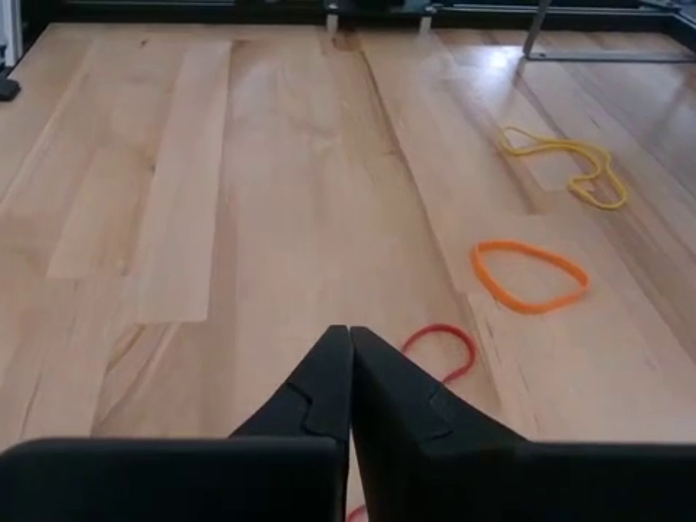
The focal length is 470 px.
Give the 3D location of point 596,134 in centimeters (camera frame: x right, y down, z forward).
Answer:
(21.1, -10.8, 41.7)

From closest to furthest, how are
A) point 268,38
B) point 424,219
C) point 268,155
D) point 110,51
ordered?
point 424,219, point 268,155, point 110,51, point 268,38

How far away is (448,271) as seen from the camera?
0.28m

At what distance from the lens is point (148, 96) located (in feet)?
1.29

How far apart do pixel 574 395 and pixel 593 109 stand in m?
0.32

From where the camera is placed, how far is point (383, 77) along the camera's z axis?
0.46 meters

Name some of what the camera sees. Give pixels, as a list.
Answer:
- red band (440, 348)

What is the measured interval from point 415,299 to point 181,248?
0.14m

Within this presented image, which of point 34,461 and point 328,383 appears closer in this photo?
point 34,461

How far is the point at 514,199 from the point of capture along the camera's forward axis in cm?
34.0

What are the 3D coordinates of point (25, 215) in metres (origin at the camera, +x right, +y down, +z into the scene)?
(-0.204, -0.029, 0.279)

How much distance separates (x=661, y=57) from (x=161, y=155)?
55.4 centimetres

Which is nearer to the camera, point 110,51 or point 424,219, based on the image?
point 424,219

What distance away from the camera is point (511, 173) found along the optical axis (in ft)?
1.19

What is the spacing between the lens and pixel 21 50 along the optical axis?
1.396 ft

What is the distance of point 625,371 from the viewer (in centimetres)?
24.7

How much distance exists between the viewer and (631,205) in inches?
13.73

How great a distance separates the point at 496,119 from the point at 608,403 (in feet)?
0.87
